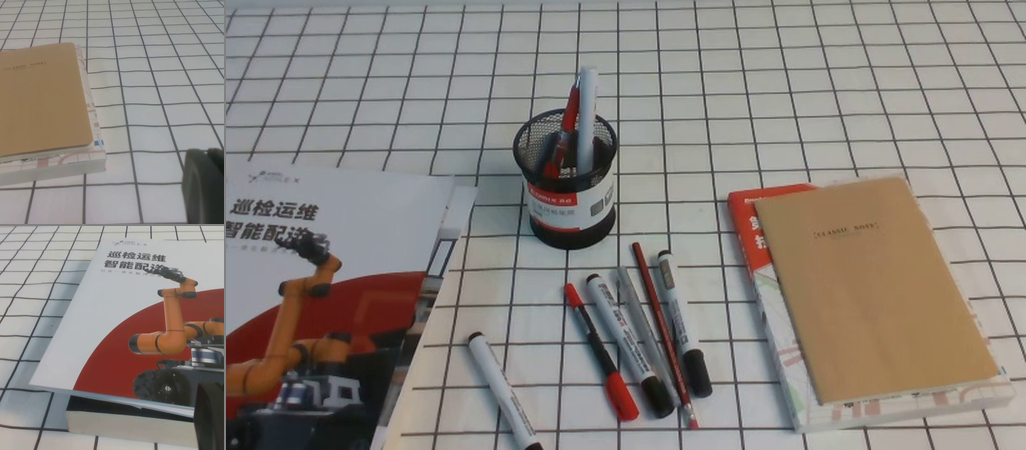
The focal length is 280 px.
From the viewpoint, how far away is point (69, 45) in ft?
1.36

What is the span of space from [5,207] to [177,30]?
16.51 inches

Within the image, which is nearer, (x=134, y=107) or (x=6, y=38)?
(x=134, y=107)

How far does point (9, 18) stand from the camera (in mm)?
575

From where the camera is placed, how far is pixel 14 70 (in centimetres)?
36.7

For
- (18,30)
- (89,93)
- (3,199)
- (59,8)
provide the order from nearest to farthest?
1. (3,199)
2. (89,93)
3. (18,30)
4. (59,8)

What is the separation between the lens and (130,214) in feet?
0.80

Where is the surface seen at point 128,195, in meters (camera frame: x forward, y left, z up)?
(0.257, -0.015, -0.076)

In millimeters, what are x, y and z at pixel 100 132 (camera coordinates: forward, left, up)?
(320, 12, -23)

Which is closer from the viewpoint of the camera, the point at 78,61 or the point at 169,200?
the point at 169,200

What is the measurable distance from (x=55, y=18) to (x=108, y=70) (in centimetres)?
22.3

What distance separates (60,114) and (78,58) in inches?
5.10

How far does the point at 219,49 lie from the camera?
470 mm

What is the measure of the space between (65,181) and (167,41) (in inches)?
12.72

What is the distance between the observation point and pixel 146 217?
241 mm

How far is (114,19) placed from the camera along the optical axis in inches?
22.19

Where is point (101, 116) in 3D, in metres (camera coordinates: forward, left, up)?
(0.339, 0.013, -0.006)

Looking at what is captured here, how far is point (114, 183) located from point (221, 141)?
12.7 centimetres

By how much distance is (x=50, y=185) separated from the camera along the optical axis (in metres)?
0.26

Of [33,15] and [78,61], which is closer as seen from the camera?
[78,61]

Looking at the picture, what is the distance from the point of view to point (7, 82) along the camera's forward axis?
0.35m

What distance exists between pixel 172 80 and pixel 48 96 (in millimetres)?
179

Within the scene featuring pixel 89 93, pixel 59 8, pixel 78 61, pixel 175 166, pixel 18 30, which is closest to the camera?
pixel 175 166
